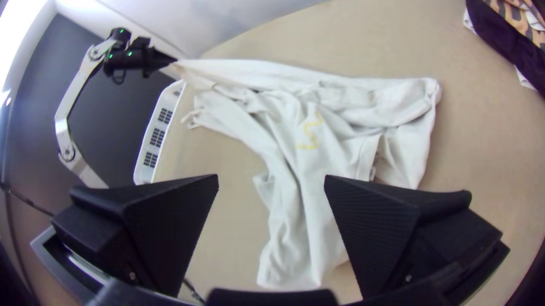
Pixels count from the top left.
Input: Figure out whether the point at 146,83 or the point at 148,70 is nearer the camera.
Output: point at 148,70
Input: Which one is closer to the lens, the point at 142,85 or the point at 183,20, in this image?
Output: point at 183,20
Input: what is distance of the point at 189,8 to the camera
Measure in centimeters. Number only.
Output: 67.4
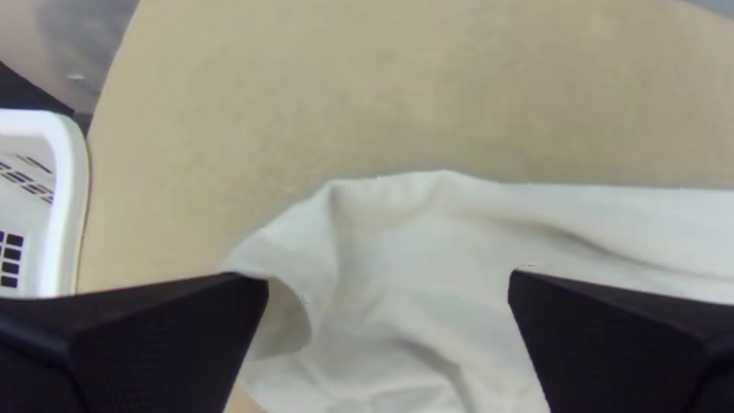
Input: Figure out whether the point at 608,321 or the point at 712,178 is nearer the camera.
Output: point at 608,321
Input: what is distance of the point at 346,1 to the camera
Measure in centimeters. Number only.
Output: 19.6
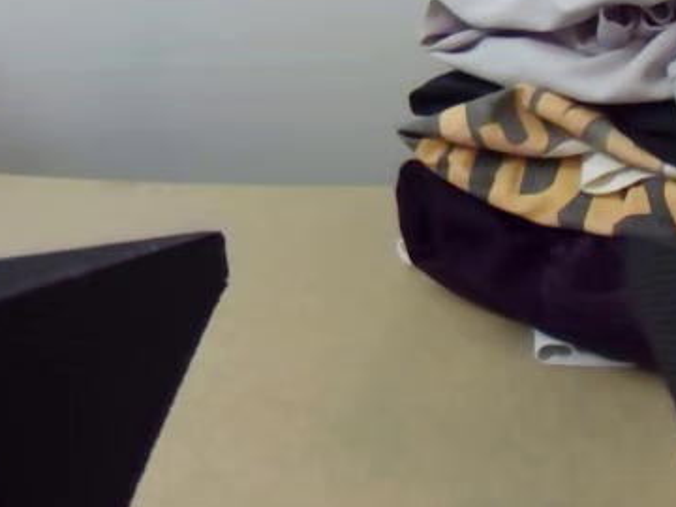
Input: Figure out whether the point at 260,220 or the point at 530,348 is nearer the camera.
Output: point at 530,348
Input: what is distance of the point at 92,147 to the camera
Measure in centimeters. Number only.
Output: 78.1
